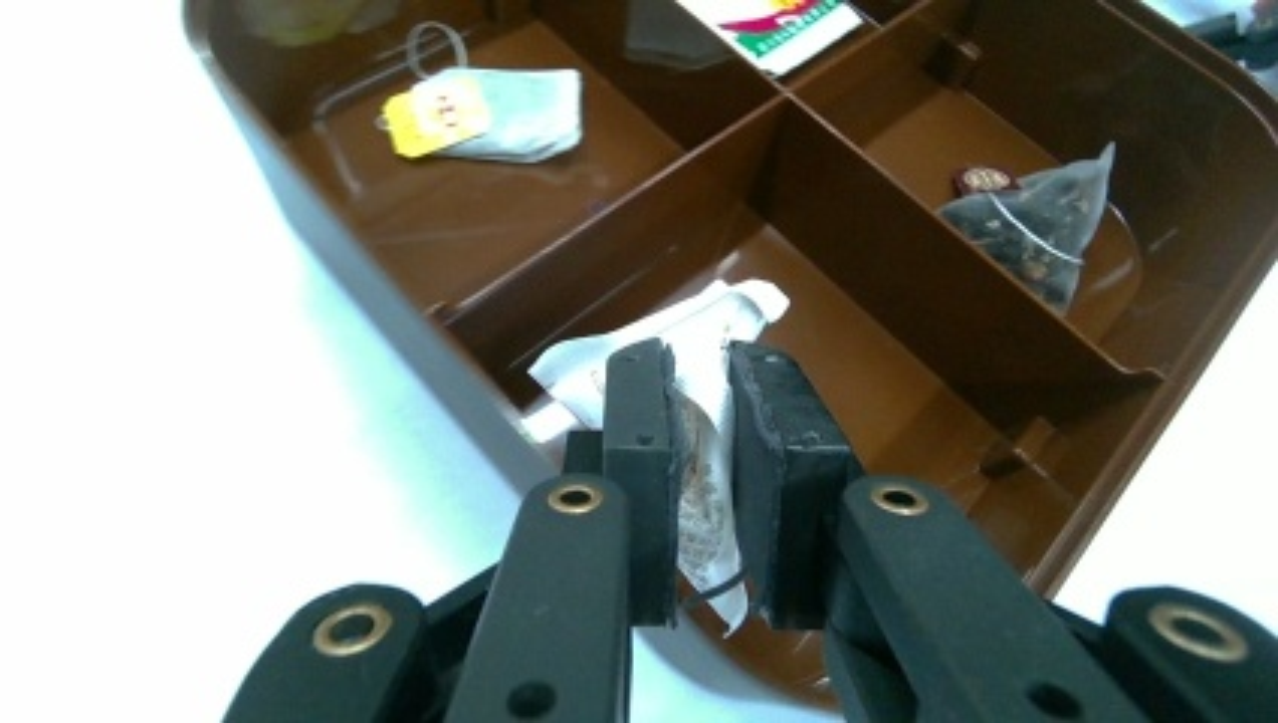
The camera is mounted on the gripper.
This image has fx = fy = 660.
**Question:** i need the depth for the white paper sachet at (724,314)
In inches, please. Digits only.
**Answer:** 4.6

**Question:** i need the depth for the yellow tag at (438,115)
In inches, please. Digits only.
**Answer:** 8.9

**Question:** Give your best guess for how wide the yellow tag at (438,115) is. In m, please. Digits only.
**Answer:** 0.033

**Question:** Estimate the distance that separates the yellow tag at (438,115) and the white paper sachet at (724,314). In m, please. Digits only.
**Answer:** 0.157

